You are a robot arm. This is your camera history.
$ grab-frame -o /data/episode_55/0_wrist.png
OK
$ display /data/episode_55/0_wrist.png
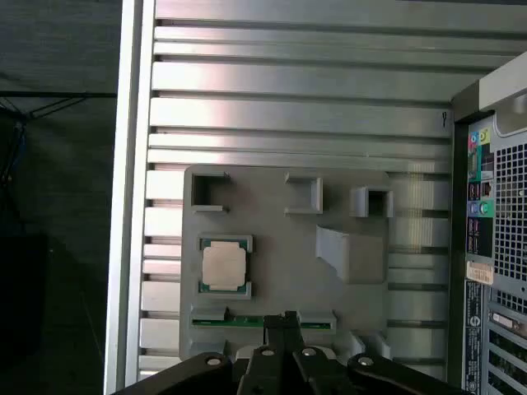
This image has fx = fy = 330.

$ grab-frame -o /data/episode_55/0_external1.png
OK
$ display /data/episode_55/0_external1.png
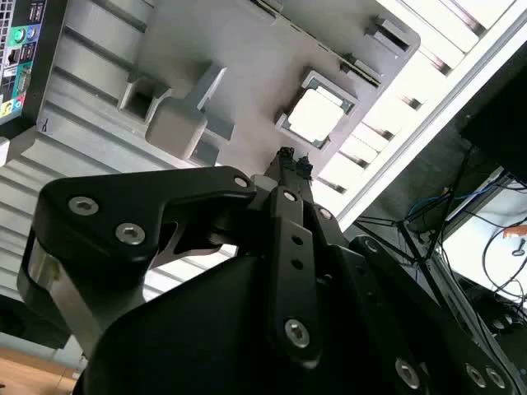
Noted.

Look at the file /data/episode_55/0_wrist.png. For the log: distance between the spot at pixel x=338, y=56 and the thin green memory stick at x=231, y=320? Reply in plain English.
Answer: It's about 0.303 metres.
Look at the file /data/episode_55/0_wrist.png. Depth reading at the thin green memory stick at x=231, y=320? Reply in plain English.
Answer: Close to 0.326 metres.
